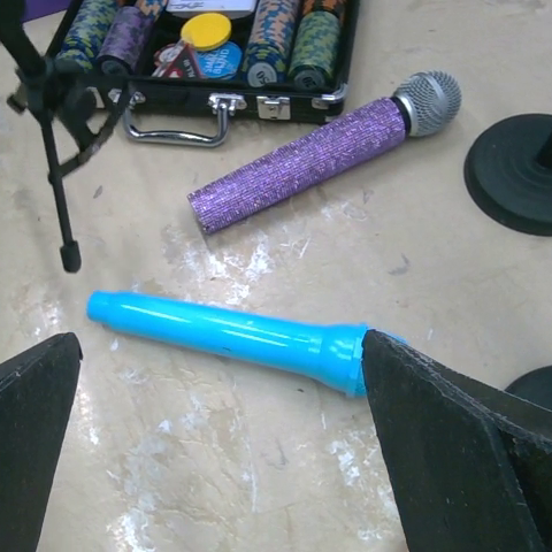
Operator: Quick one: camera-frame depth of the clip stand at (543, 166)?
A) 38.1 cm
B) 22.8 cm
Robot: A) 38.1 cm
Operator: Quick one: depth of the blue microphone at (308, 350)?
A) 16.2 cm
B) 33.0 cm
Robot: B) 33.0 cm
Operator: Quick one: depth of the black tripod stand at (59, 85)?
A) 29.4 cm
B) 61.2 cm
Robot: A) 29.4 cm
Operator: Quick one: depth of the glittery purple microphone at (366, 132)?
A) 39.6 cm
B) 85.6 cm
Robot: A) 39.6 cm
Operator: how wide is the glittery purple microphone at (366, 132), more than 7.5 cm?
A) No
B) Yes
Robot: A) No
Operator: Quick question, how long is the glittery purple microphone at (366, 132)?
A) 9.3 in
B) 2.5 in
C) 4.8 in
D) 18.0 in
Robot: A) 9.3 in
